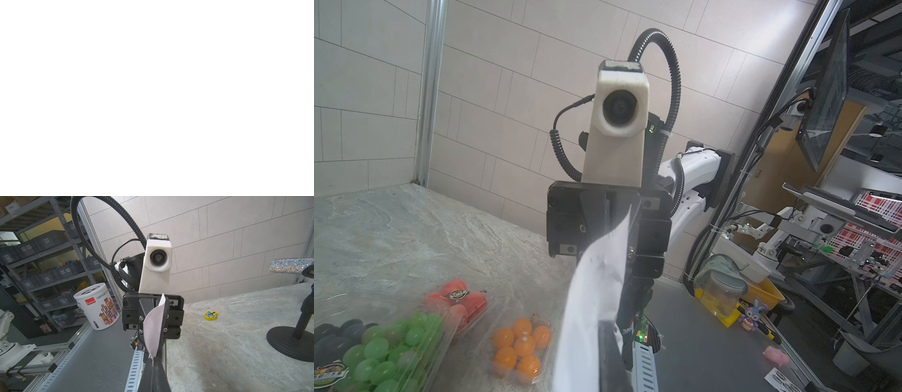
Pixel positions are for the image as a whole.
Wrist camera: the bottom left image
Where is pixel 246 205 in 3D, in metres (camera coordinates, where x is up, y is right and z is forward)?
(0.390, 0.415, 0.485)

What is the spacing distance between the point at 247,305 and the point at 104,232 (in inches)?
32.11

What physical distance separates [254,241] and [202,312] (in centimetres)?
40.9

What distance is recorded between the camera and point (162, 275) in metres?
0.163

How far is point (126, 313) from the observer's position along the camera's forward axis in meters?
0.177

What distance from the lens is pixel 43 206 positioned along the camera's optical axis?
143.4 centimetres

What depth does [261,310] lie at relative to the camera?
0.470 meters

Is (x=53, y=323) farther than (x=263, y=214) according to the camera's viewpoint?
Yes

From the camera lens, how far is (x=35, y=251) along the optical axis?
1.709 meters

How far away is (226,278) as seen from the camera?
631 millimetres

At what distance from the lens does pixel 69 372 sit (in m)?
0.478

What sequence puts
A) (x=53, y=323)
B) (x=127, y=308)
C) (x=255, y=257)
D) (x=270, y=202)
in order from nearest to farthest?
(x=127, y=308)
(x=270, y=202)
(x=255, y=257)
(x=53, y=323)

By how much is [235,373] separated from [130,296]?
36.6cm

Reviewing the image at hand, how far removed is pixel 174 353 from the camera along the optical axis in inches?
16.28

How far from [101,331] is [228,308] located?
27.73 inches

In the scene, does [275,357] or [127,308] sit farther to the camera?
[275,357]

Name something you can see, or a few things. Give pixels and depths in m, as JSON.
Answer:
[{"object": "small yellow toy", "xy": [210, 315], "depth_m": 0.501}, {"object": "white sticker sheet", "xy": [153, 328], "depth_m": 0.096}]

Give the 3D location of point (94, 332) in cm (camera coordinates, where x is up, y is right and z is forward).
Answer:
(-18.4, -35.8, 68.3)
